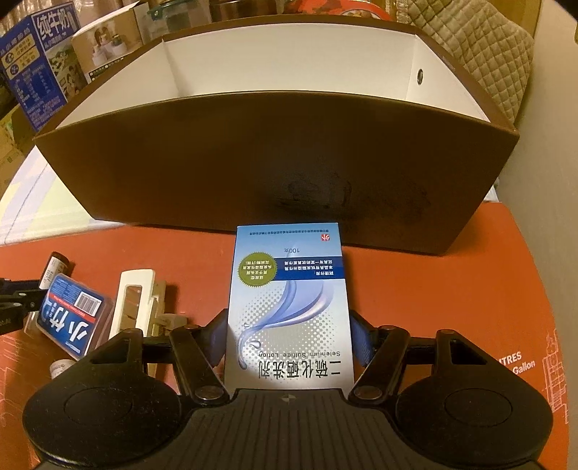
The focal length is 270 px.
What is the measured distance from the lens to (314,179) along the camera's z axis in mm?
147

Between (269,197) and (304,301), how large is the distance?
0.242 feet

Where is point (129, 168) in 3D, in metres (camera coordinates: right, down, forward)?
(-0.110, -0.057, 0.158)

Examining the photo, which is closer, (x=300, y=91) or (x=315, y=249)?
(x=300, y=91)

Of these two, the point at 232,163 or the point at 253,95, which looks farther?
the point at 232,163

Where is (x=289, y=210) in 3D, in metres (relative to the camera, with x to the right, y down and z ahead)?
(0.001, -0.026, 0.176)

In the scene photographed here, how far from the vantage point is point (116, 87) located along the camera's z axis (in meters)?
0.218

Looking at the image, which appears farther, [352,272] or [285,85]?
[285,85]

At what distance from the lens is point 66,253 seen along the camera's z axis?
0.219 meters

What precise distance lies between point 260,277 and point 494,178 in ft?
0.460

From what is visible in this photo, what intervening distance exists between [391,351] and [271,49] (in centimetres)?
35.3

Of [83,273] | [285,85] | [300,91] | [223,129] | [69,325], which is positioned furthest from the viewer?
[285,85]

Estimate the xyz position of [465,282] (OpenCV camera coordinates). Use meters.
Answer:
(0.138, 0.025, 0.178)

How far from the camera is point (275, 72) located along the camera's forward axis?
0.305 m

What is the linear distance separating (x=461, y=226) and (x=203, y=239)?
197 millimetres

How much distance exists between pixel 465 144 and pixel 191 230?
0.685 ft

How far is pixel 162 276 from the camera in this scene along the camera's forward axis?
19.9 centimetres

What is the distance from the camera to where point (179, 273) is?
0.200m

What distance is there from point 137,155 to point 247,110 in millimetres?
84

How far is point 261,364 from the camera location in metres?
0.109

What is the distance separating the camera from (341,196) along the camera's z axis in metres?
0.155

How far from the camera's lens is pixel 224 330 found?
0.116 m

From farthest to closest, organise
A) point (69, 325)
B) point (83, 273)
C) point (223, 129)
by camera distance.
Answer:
point (83, 273), point (69, 325), point (223, 129)
